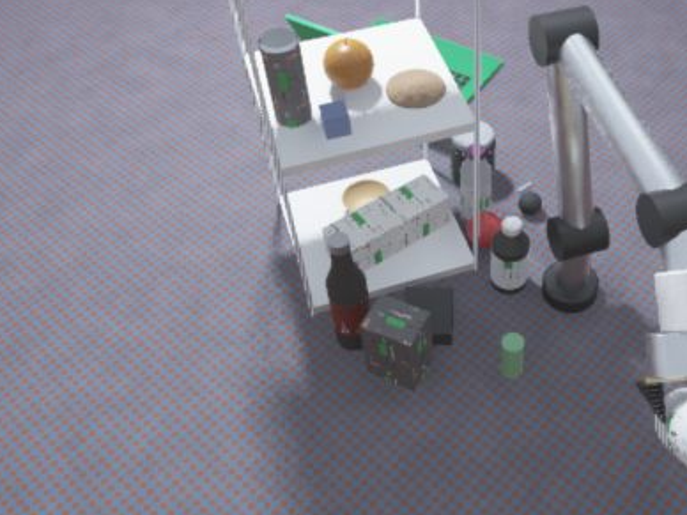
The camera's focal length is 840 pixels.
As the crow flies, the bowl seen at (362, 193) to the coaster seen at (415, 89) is thirty-four centimetres.
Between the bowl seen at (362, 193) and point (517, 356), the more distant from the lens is the bowl seen at (362, 193).
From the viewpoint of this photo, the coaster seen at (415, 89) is one hundred twenty-one centimetres away.
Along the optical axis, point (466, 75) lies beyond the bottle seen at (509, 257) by forty-three centimetres.
